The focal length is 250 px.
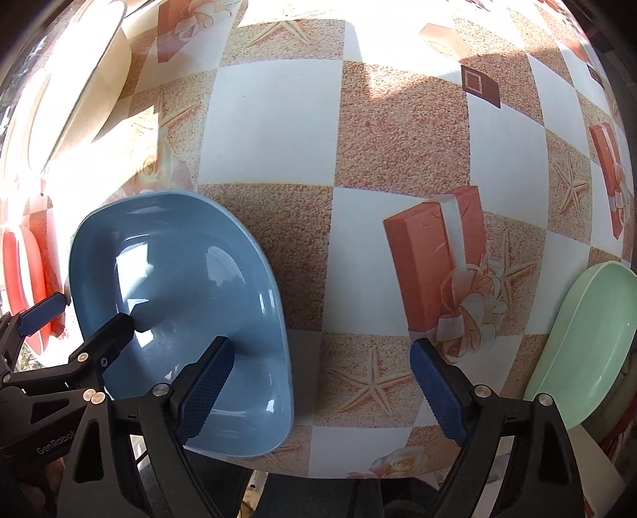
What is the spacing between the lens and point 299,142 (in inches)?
3.98

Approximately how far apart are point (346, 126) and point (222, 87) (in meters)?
0.069

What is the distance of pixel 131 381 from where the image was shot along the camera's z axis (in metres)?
0.114

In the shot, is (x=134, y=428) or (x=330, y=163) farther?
(x=330, y=163)

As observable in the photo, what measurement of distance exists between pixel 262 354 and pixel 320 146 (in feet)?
0.348

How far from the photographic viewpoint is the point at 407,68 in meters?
0.086

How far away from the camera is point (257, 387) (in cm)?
12.8

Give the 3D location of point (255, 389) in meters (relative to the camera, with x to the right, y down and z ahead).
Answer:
(-0.037, 0.067, 0.128)

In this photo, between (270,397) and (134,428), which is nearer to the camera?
(134,428)

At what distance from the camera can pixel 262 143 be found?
10.2 cm

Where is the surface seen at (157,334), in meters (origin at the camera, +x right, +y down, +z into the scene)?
(-0.102, 0.039, 0.128)

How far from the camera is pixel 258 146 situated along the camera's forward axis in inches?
4.01

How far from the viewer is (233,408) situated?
130mm

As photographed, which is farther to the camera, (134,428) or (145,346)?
(145,346)

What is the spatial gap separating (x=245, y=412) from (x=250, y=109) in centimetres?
16.9

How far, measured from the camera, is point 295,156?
10.3cm

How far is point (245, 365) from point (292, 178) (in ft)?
0.329
